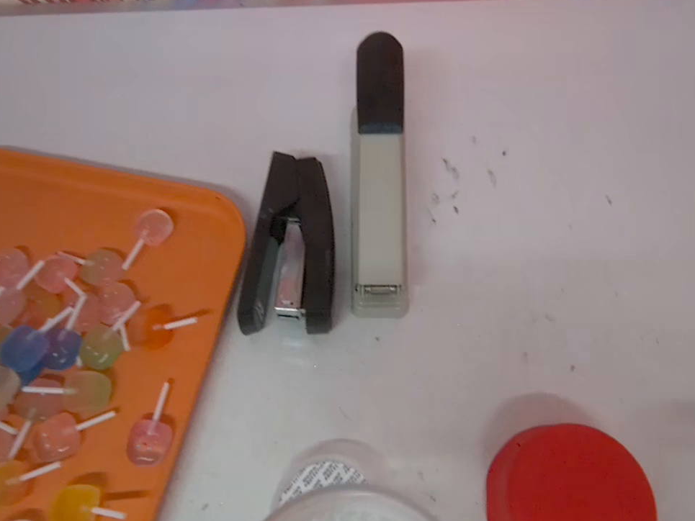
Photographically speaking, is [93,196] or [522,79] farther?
[522,79]

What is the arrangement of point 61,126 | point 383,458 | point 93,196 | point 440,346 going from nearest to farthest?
point 383,458 < point 440,346 < point 93,196 < point 61,126

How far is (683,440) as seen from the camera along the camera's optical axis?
0.24 metres

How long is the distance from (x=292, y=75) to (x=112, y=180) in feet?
0.47

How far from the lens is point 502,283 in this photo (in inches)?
11.24

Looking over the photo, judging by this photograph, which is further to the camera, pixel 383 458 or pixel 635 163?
pixel 635 163

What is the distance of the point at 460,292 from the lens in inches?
11.17

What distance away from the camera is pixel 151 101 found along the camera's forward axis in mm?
368

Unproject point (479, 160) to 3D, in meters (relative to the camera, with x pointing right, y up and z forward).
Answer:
(0.088, 0.061, 0.330)

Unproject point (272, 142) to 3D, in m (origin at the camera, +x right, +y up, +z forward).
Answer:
(-0.051, 0.073, 0.344)

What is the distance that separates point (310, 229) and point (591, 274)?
6.62 inches

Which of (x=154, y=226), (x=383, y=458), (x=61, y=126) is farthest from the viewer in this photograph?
(x=61, y=126)

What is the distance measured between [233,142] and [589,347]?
0.26m

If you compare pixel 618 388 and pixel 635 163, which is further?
pixel 635 163

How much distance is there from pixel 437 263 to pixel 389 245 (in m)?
0.05

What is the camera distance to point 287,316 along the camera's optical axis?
0.871ft

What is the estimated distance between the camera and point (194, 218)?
312 mm

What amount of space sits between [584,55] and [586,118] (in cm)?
5.8

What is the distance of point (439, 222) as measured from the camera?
308 millimetres

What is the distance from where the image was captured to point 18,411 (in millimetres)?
254

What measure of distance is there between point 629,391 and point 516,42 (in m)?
0.26

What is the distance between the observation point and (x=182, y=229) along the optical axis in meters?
0.31

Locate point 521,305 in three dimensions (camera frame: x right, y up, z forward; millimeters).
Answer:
(101, -25, 278)
